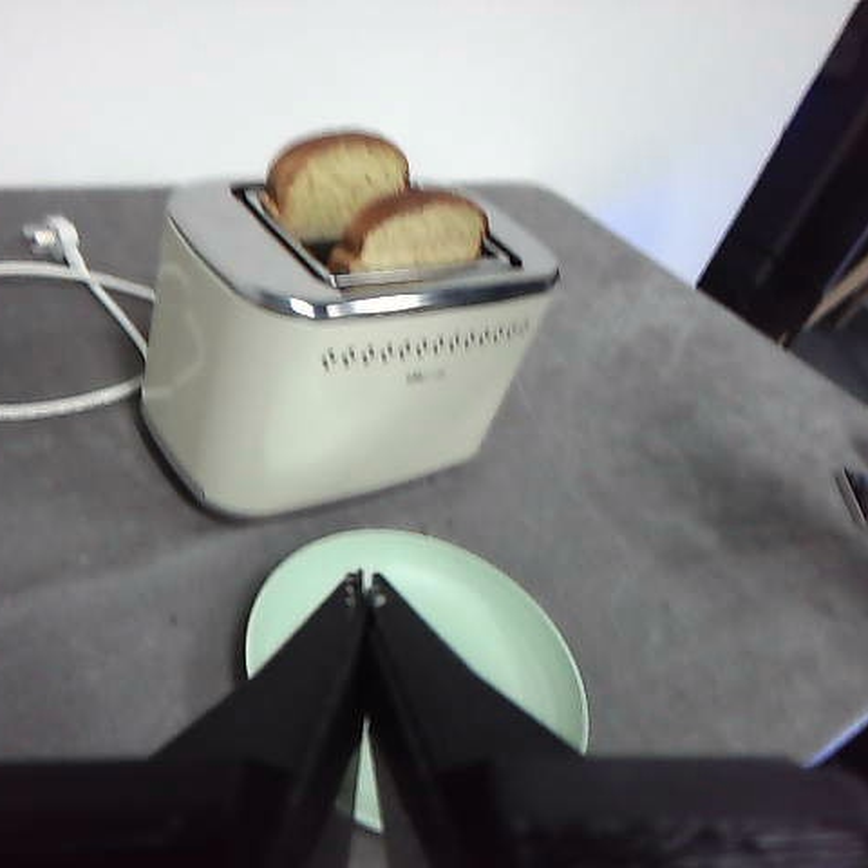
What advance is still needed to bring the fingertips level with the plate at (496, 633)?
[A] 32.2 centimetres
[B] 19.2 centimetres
A

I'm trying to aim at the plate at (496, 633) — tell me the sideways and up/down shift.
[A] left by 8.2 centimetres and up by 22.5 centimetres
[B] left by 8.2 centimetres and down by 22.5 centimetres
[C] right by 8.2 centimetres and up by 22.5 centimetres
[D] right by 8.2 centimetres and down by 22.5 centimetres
D

